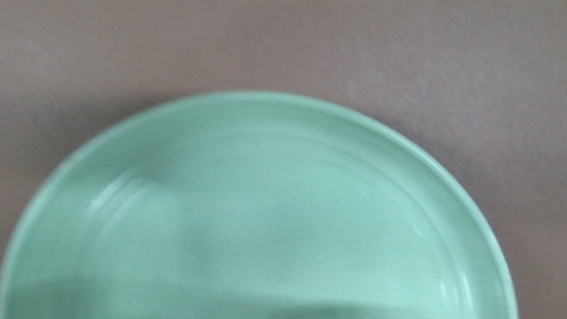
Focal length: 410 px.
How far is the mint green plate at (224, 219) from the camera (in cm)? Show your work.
Actual size ≈ 18.4 cm
Opposite edges: (1, 277), (509, 277)
Apparent size = 509 − 1 = 508 px
Depth = focal length × actual size / apparent size = 410 × 18.4 / 508 = 14.9 cm
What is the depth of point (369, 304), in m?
0.171
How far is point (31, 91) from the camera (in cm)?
15.9
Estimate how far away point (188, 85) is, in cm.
15.8
